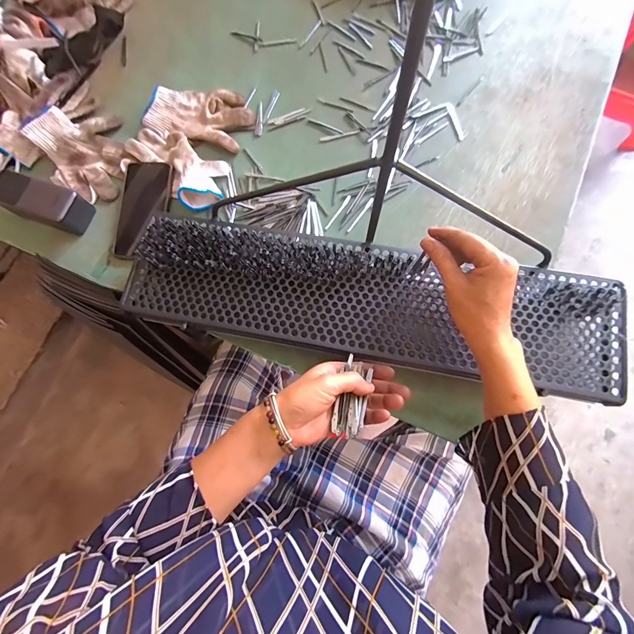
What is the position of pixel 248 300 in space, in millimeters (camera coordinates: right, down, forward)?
(-87, -21, 407)

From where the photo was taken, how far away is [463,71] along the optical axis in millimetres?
554

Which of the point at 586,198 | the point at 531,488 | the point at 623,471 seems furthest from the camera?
the point at 586,198

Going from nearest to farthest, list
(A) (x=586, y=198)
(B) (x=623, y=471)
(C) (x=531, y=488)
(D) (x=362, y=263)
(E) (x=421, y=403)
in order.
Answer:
1. (C) (x=531, y=488)
2. (D) (x=362, y=263)
3. (E) (x=421, y=403)
4. (B) (x=623, y=471)
5. (A) (x=586, y=198)

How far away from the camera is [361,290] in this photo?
15.82 inches

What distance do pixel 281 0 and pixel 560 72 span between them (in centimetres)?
51.2

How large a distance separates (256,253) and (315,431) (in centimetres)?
22.6

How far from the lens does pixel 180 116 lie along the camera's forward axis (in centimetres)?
54.8

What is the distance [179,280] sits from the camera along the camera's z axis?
0.423 meters

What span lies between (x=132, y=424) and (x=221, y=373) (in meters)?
0.800

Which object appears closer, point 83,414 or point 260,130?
point 260,130

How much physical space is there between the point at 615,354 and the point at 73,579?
22.43 inches

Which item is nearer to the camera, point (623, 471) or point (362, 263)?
point (362, 263)

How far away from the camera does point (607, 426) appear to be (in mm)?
990

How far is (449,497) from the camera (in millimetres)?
467

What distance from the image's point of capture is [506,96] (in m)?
0.536

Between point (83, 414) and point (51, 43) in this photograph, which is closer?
point (51, 43)

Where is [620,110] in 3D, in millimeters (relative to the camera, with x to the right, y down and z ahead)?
(1088, -738, 1153)

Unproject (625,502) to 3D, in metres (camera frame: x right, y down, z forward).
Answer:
(0.905, 0.546, 0.946)

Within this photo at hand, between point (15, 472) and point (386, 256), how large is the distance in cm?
135.2

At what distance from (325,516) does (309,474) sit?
6.7 centimetres

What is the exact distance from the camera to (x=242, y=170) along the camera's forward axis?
52.9 centimetres

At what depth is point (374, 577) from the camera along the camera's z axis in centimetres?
28.0
